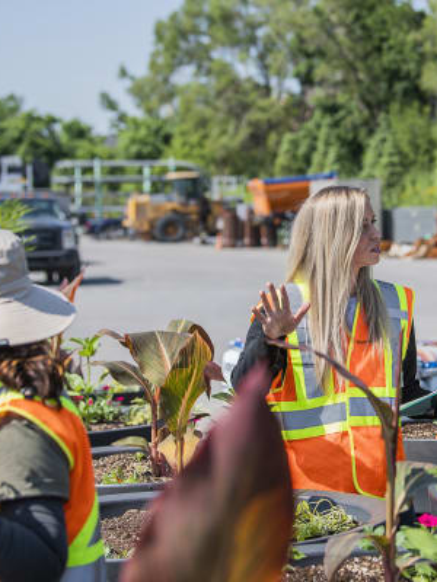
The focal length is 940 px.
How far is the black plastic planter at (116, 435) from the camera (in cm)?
421.1
